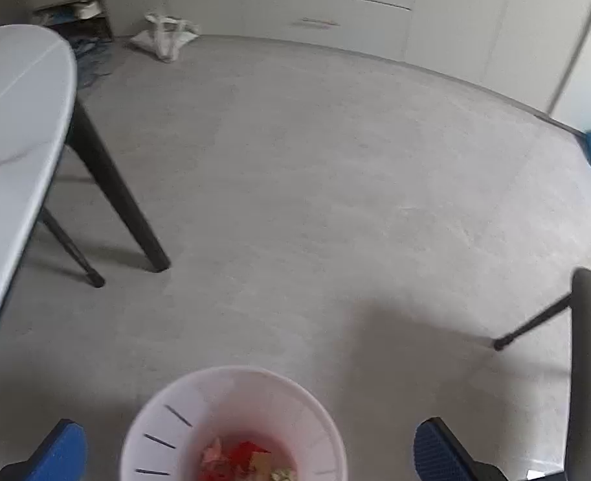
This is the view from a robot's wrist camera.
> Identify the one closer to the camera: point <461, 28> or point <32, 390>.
Point <32, 390>.
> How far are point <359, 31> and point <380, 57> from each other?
171 millimeters.
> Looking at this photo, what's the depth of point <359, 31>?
1712 millimeters.
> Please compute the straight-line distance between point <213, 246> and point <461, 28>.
1467 millimeters.
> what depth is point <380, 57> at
1808 millimeters.
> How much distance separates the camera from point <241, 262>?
1138 millimeters.
